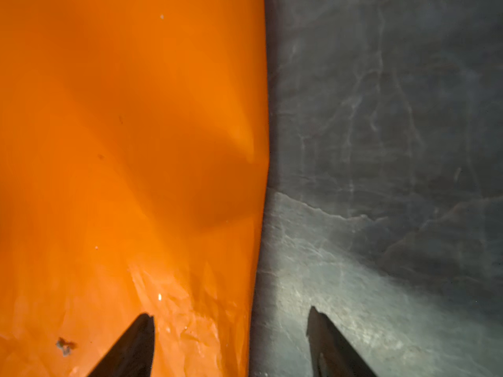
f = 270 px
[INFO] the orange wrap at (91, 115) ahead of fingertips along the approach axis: 67 millimeters
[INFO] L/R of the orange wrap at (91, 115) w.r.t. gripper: left
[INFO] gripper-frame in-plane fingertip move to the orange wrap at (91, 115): left by 66 millimeters / up by 54 millimeters
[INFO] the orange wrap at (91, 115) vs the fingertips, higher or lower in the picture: higher
